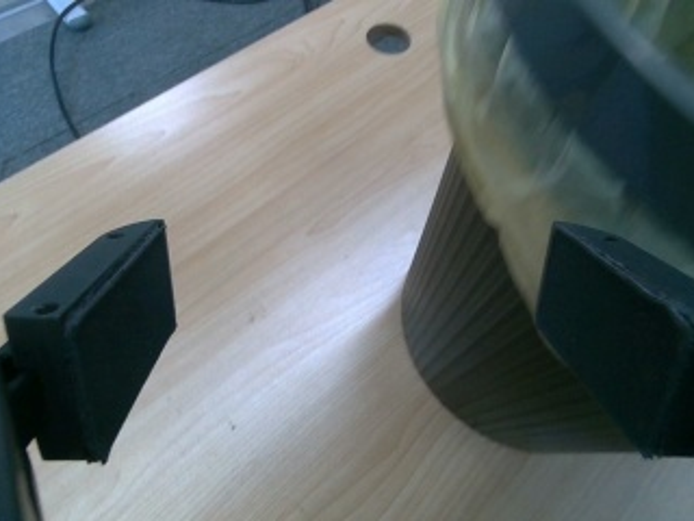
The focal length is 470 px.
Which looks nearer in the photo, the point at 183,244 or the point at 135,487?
the point at 135,487

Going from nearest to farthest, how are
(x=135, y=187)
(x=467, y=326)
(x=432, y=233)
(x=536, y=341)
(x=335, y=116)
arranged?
(x=536, y=341), (x=467, y=326), (x=432, y=233), (x=135, y=187), (x=335, y=116)

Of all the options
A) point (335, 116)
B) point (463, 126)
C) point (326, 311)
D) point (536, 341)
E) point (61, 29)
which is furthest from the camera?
point (61, 29)

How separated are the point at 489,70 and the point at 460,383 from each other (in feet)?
0.675

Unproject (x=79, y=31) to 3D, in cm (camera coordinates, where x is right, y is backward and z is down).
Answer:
(-78.6, -134.0, -67.1)

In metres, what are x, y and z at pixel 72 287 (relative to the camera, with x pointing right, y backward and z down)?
(-0.044, -0.073, 0.004)

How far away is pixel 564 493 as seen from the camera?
12.81 inches

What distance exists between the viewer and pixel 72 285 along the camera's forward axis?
7.3cm

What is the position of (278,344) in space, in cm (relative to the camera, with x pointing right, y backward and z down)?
(-5.2, -35.4, 6.3)

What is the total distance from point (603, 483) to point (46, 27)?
1686 mm

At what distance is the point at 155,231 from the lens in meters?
0.095

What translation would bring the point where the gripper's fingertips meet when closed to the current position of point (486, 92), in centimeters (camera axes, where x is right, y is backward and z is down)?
(3.8, -2.4, -4.2)

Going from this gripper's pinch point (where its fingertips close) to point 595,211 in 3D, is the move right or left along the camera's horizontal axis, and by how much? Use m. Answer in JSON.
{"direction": "right", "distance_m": 0.050}

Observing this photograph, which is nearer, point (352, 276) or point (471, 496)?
point (471, 496)

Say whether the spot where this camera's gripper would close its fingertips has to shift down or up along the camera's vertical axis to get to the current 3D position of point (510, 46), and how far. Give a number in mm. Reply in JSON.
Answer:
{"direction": "up", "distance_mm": 51}

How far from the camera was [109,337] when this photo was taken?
7.7 centimetres

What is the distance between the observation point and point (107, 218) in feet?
1.274

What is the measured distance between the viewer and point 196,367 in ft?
1.116

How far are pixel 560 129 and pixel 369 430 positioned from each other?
267 millimetres

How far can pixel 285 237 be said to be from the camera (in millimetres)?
394

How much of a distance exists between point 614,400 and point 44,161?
0.467m

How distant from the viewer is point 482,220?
19.1 cm

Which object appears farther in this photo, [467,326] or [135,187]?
[135,187]

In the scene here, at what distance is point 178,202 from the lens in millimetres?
400

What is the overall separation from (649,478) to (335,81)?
0.428m

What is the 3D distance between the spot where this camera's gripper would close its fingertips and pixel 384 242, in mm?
295

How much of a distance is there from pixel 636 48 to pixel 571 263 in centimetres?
4.7
